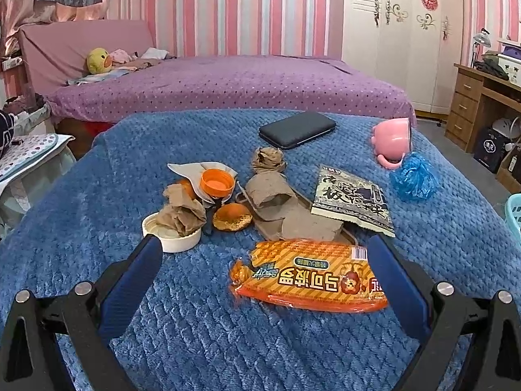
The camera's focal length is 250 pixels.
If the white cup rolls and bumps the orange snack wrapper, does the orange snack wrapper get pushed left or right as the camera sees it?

right

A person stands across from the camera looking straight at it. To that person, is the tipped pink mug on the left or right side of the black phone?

left

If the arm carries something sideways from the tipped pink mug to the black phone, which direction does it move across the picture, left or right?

left

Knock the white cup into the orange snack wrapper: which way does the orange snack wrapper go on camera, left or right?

right

